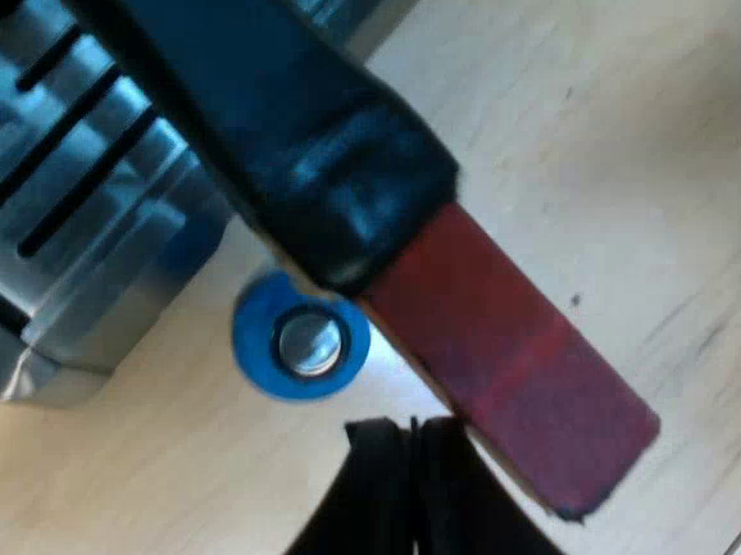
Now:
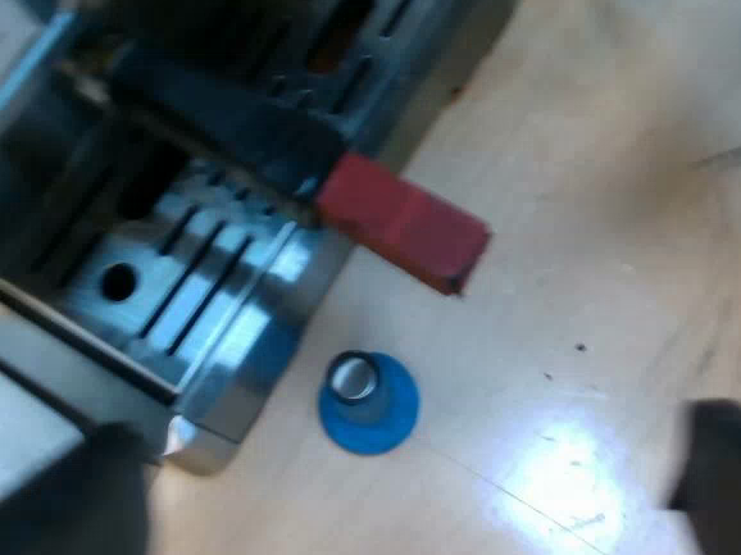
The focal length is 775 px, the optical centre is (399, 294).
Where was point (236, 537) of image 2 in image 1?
[95, 483]
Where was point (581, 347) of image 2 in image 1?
[576, 300]
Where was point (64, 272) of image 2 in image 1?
out of view
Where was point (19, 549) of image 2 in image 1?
on the gripper
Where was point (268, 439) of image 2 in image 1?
[154, 358]
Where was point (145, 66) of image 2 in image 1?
out of view
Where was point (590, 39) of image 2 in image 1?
out of view
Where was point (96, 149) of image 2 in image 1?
out of view
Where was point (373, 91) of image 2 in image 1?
out of view
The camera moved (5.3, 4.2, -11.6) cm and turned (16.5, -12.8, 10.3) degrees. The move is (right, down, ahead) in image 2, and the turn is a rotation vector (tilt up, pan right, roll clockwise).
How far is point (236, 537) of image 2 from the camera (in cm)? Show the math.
Same point in image 1: (95, 483)
Lens distortion: small
With the camera's turn undone = (95, 483) rotated by (-16.5, 12.8, -10.3) degrees = (317, 767)
Parallax in y = 767 − 537 = 230 px
Pixels from centre = 767 − 294 = 473 px
Depth = (focal length × move down − pixels from centre × move ahead) ÷ parallax = (775 × 4.2 − 473 × (-11.6)) ÷ 230 = (3255 − (-5486.8)) ÷ 230 = 8741.8 ÷ 230 = 38.0 cm
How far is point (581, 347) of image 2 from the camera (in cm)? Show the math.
Same point in image 1: (576, 300)
Lens distortion: small
With the camera's turn undone = (576, 300) rotated by (-16.5, 12.8, -10.3) degrees = (803, 486)
Parallax in x = 803 − 581 = 222 px
Pixels from centre = 803 − 399 = 404 px
Depth = (focal length × move right − pixels from centre × move ahead) ÷ parallax = (775 × 5.3 − 404 × (-11.6)) ÷ 222 = (4107.5 − (-4686.4)) ÷ 222 = 8793.9 ÷ 222 = 39.6 cm
